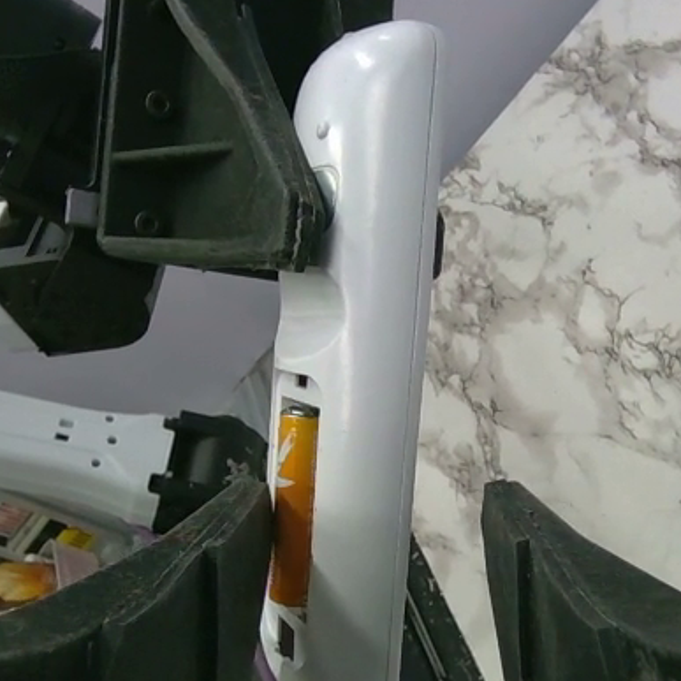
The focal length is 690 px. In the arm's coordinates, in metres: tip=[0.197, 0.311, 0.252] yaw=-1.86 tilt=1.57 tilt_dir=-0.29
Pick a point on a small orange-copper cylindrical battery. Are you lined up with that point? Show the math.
Small orange-copper cylindrical battery: at (298, 437)
Where the gripper would land if lowered vertically: (377, 497)
Gap right in the picture ≈ -0.003 m
Gap up in the picture ≈ 0.006 m
Picture right, in the arm's axes = (cos(yaw), sin(yaw)) = (cos(-1.86), sin(-1.86)) = (-0.285, -0.958)
Picture up, in the arm's axes = (-sin(yaw), cos(yaw)) = (0.958, -0.285)
Move = gap right × picture right + gap up × picture up = -0.003 × (-0.285, -0.958) + 0.006 × (0.958, -0.285) = (0.007, 0.001) m
Target = tip + move = (0.197, 0.311) + (0.007, 0.001) = (0.204, 0.312) m
Length of the move = √(0.007² + 0.001²) = 0.007 m
Lined up (within 0.02 m)? 0.007 < 0.02, so yes
